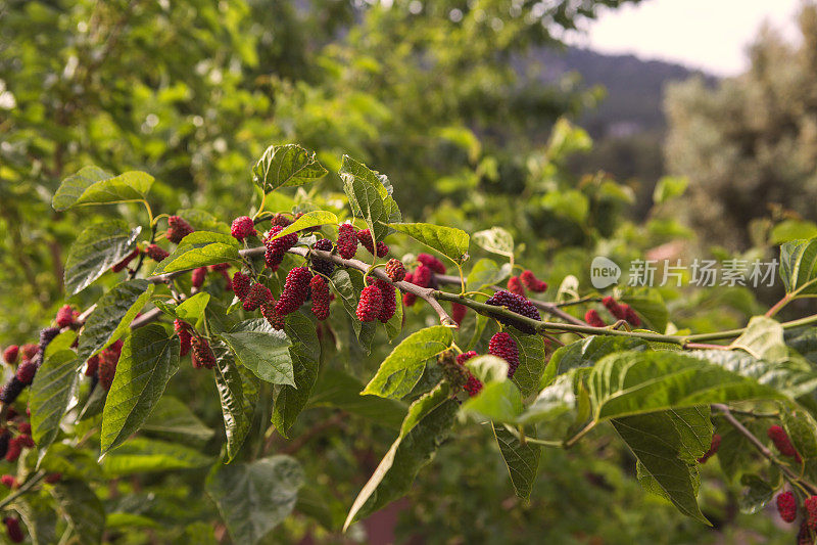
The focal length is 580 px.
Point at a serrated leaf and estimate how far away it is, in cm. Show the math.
Position in the image: (407, 452)
Edges: (344, 530), (449, 391)
Apparent size = √((449 − 344)² + (530 − 391)²) = 174 px
True size ≈ 8.0 cm
Distance from the camera = focal length × true size / apparent size = 580 × 8.0 / 174 = 26.7 cm
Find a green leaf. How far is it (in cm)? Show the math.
Position in the image: (665, 384)
Edges: (589, 382), (785, 397)
Apparent size = √((785 − 589)² + (397 − 382)²) = 197 px
True size ≈ 7.9 cm
Distance from the camera = focal length × true size / apparent size = 580 × 7.9 / 197 = 23.3 cm
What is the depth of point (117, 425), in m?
0.322
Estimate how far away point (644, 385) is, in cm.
23.2
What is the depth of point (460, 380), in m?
0.279
